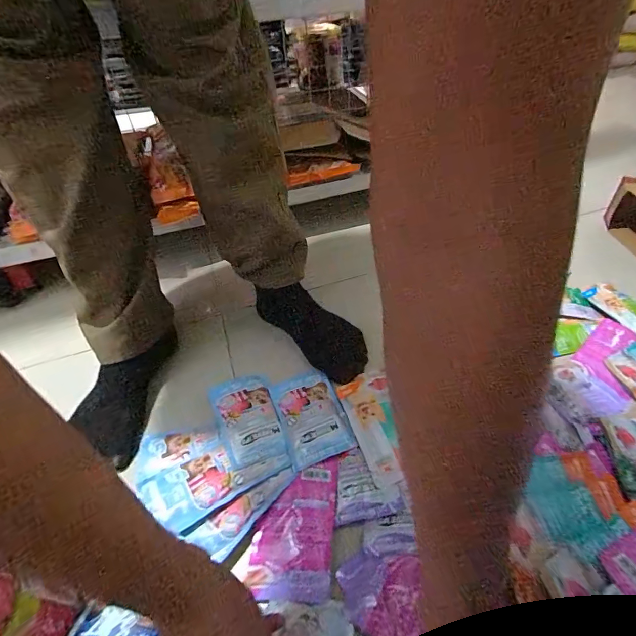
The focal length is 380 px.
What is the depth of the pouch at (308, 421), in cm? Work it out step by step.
Opposite edges: (294, 377), (327, 459)
True size ≈ 12.3 cm
Apparent size = √((327 − 294)² + (459 − 377)²) = 88 px
Distance from the camera = focal length × true size ÷ apparent size = 380 × 12.3 ÷ 88 = 53.1 cm
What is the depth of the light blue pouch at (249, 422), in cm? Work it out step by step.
Opposite edges: (235, 379), (260, 462)
True size ≈ 11.9 cm
Apparent size = √((260 − 235)² + (462 − 379)²) = 87 px
Distance from the camera = focal length × true size ÷ apparent size = 380 × 11.9 ÷ 87 = 52.0 cm
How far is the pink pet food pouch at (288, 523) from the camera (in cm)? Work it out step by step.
Opposite edges: (317, 463), (307, 603)
True size ≈ 16.1 cm
Apparent size = √((317 − 307)² + (603 − 463)²) = 140 px
Distance from the camera = focal length × true size ÷ apparent size = 380 × 16.1 ÷ 140 = 43.7 cm
